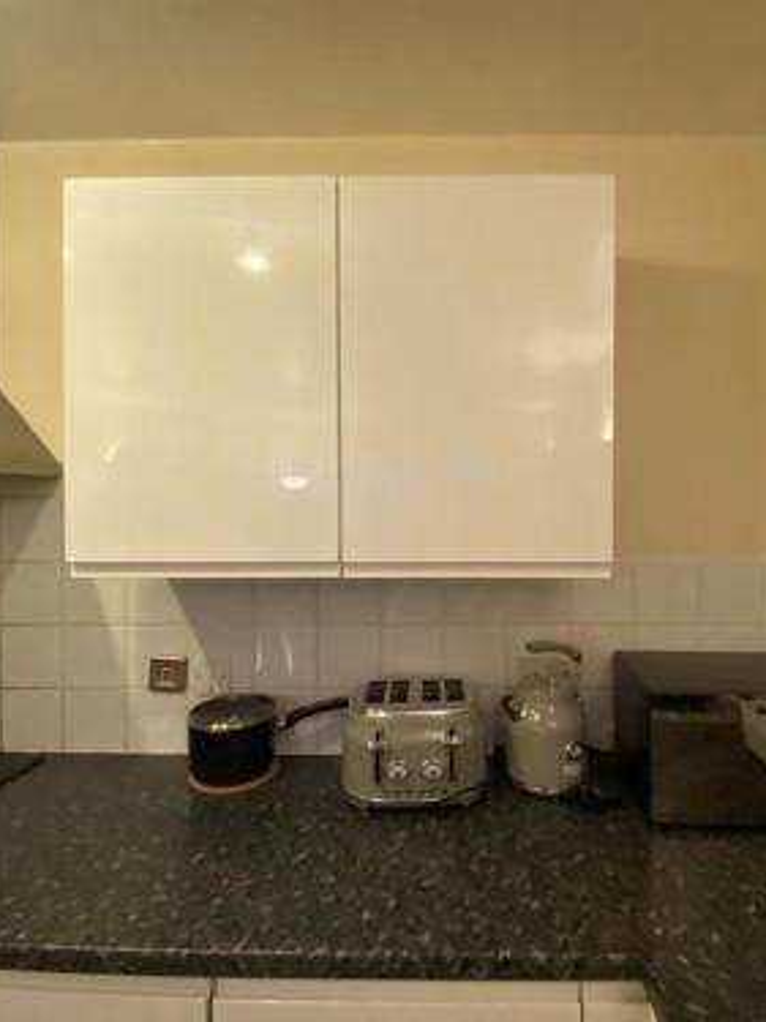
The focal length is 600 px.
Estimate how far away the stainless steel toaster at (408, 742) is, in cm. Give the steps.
Edges: (341, 745), (492, 745)
True size ≈ 26.9 cm
Size in the image = 492 − 341 = 151 px
Depth = focal length × true size ÷ size in the image = 600 × 26.9 ÷ 151 = 106.9 cm
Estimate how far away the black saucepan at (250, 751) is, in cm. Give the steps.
Edges: (190, 708), (346, 708)
True size ≈ 30.6 cm
Size in the image = 346 − 190 = 156 px
Depth = focal length × true size ÷ size in the image = 600 × 30.6 ÷ 156 = 117.7 cm
